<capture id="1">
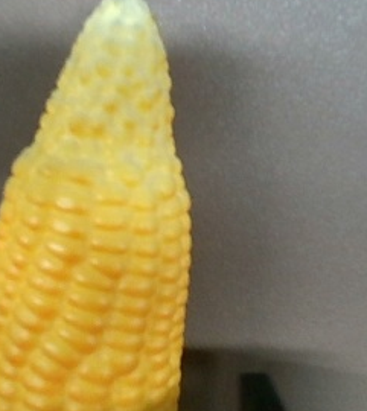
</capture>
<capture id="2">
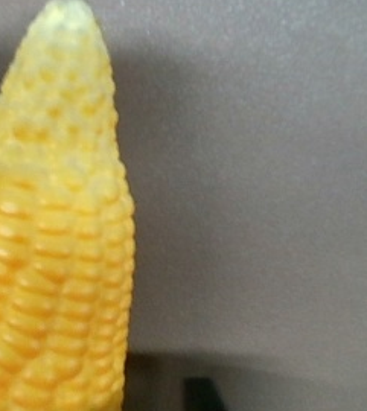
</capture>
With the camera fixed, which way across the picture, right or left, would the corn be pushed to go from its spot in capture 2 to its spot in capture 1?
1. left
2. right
2
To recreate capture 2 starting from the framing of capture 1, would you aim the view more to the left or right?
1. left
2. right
2
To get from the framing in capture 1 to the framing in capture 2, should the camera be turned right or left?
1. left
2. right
2
